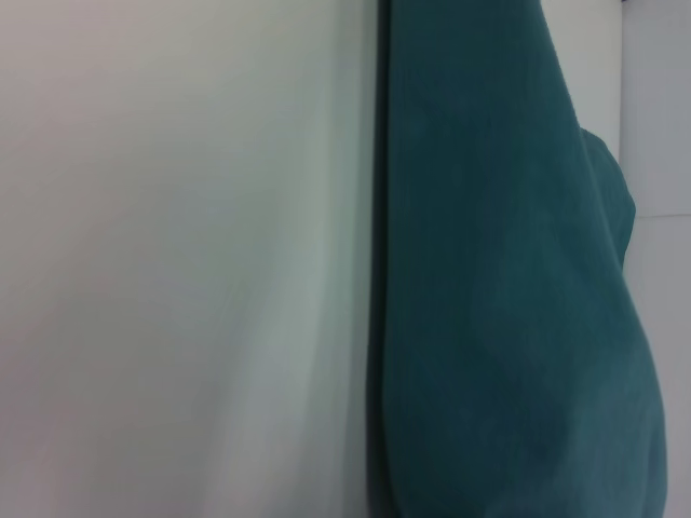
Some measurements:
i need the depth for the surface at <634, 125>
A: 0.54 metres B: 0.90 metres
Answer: B
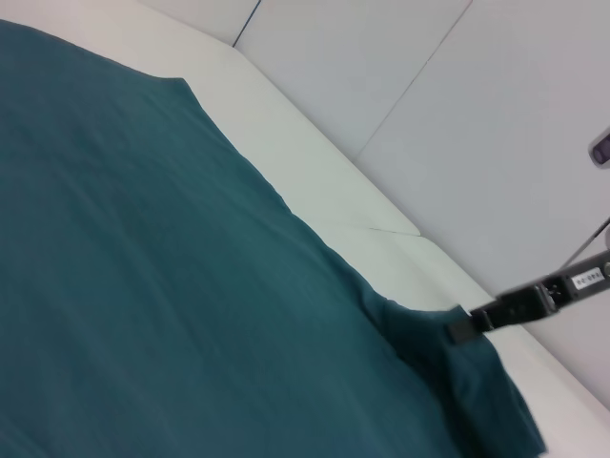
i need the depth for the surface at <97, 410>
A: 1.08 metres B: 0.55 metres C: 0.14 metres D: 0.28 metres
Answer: D
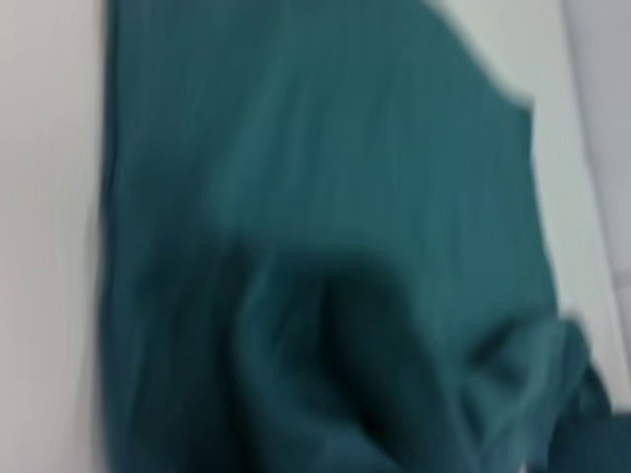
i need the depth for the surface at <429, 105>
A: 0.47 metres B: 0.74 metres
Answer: A
